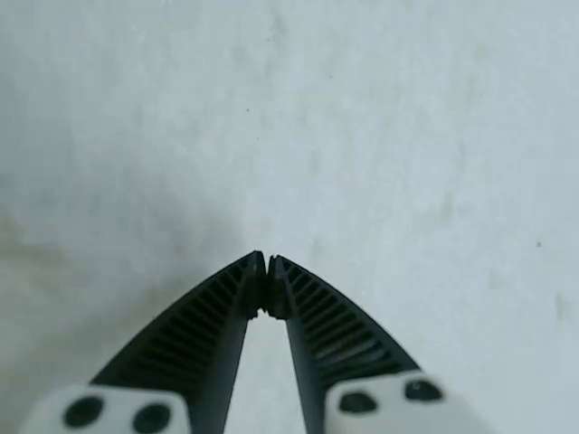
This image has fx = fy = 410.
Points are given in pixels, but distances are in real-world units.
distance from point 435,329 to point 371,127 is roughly 4.1 inches
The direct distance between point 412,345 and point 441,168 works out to 3.4 inches.
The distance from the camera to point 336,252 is 6.9 inches.
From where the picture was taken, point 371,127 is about 7.1 inches away.
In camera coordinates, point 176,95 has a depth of 5.8 inches.
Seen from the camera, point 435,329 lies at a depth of 7.9 inches.
